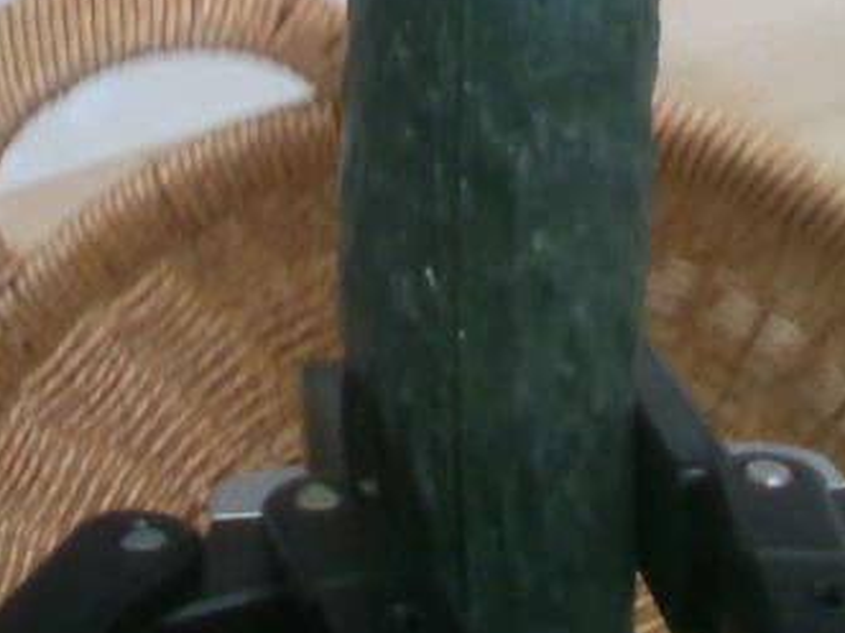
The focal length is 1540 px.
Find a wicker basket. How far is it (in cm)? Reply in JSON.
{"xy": [77, 414], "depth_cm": 35.4}
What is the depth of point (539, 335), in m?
0.151
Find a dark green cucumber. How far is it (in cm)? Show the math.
Position in the image: (509, 82)
Edges: (342, 115), (650, 130)
Span in pixels = sqrt((650 - 342)**2 + (130 - 115)**2) = 308 px
Physical span ~ 3.1 cm
Distance from the camera = focal length * physical span / span in pixels = 1540 * 3.1 / 308 = 15.5 cm
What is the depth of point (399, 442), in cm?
15.6
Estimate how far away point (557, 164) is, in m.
0.150
